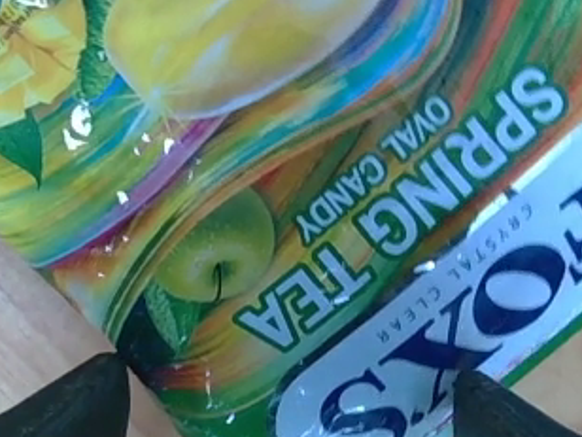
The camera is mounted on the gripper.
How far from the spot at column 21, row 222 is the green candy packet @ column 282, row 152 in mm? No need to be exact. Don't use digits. Forty-nine millimetres.
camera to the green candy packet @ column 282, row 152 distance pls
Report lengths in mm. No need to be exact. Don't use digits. One hundred thirty-one millimetres.
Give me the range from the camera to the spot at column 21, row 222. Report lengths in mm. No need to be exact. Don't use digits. One hundred thirty-four millimetres.
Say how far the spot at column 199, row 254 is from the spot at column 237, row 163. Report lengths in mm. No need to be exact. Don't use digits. Eighteen millimetres.
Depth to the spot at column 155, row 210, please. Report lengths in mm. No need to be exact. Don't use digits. One hundred thirty-two millimetres.
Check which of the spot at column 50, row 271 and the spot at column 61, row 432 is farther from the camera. The spot at column 50, row 271.
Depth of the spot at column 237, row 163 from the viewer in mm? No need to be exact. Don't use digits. One hundred thirty-one millimetres.
